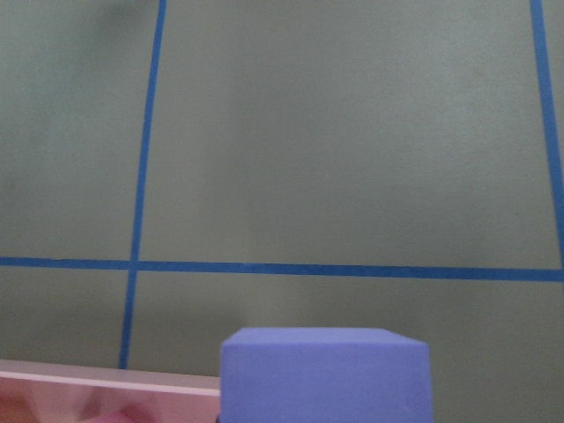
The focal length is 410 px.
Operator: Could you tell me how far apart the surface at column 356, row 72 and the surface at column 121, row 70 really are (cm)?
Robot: 27.8 centimeters
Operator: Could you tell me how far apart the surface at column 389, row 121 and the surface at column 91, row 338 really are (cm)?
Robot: 36.8 centimeters
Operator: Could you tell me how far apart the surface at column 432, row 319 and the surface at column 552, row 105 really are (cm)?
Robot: 21.6 centimeters
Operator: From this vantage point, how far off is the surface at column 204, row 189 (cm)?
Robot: 42.1 centimeters
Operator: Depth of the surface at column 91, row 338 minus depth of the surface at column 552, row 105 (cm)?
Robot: 5.8 centimeters
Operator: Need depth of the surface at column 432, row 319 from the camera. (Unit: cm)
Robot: 34.1 centimeters
